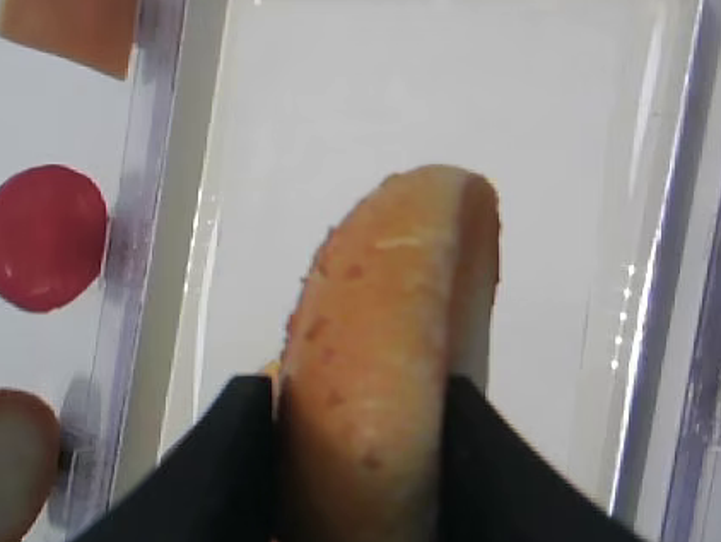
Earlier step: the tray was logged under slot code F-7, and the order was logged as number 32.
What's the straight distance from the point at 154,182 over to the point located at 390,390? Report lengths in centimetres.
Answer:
38.7
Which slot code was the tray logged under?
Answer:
F-7
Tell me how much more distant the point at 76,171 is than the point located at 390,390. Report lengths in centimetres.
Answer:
35.2
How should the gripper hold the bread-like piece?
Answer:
Gently, without squashing it
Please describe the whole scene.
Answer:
A gripper with dark fingers holds a golden-brown, bread-like piece over a pale, shiny surface with clear plastic edges. Along the left side are a red rounded object, part of an orange flat piece and part of a brown rounded object.
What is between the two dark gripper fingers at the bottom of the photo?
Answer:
A golden-brown, bun-like piece
